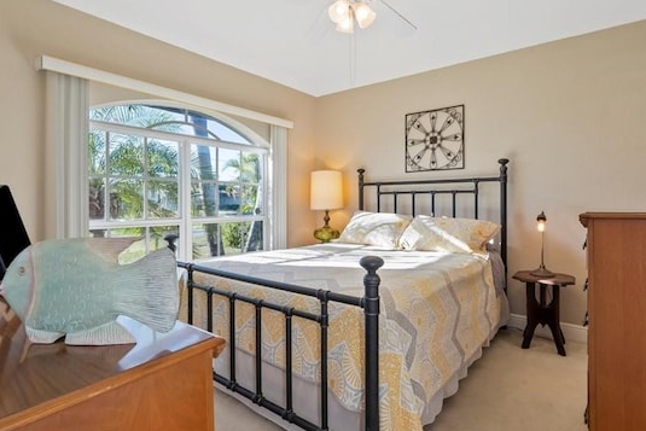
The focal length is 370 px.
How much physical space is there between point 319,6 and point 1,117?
2186mm

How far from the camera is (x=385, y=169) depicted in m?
3.99

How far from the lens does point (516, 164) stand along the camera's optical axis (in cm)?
314

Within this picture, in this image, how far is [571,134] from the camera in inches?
113

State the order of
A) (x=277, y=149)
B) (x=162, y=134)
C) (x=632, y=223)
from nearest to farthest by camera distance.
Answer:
(x=632, y=223) → (x=162, y=134) → (x=277, y=149)

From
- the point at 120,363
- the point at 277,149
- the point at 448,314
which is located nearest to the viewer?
the point at 120,363

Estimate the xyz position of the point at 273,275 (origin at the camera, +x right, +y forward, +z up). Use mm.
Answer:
(-260, 2021, -321)

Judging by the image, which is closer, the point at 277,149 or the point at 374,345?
the point at 374,345

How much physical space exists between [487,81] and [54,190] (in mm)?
3505

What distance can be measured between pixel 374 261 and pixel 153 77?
8.57 ft

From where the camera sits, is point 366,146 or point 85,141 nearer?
point 85,141

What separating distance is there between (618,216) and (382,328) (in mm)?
917

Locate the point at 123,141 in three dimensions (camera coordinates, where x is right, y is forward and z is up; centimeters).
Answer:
(-156, 299, 58)

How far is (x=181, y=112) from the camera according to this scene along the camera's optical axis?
3.34 meters

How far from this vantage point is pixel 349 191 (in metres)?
4.32

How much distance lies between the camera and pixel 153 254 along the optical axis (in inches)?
29.6

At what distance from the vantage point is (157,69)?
10.1 ft

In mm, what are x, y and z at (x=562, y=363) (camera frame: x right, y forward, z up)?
(1630, 2478, -1009)

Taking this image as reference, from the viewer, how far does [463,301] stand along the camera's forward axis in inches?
85.0

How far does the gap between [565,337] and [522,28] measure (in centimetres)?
250

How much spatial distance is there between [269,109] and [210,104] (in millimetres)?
803

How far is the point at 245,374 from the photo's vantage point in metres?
2.00

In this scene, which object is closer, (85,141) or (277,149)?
(85,141)
